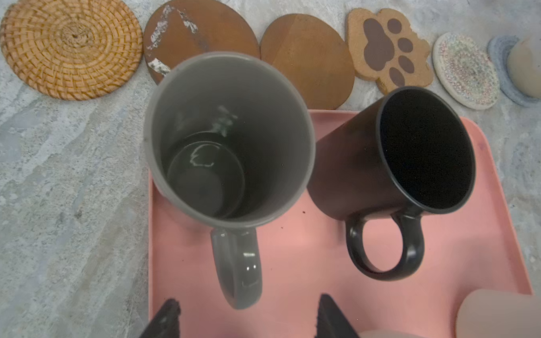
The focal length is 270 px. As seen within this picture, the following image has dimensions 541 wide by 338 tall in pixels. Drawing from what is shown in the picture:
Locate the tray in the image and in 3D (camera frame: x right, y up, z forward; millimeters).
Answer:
(302, 244), at (27, -62, 243)

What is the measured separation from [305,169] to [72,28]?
0.23 metres

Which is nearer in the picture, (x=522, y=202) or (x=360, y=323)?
(x=360, y=323)

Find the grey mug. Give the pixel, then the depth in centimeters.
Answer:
[227, 137], 21.4 centimeters

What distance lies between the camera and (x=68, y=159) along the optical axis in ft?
0.63

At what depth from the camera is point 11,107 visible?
0.19 meters

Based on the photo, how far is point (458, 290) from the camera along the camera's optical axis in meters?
0.29

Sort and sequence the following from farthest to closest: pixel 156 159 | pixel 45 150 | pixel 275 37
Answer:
1. pixel 275 37
2. pixel 45 150
3. pixel 156 159

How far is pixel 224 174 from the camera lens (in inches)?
8.91

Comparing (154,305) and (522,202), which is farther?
(522,202)

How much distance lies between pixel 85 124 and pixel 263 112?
0.15m

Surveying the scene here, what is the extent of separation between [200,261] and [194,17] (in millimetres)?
208

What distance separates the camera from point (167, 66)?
0.22 meters

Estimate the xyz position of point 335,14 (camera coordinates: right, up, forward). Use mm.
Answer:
(77, 175, 326)

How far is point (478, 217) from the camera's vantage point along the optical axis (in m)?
0.33

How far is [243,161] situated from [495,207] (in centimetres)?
30.2

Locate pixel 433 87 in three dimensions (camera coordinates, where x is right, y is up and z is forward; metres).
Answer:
(0.202, 0.097, 0.356)

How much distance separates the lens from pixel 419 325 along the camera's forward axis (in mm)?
267

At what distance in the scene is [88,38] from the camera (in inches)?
8.33
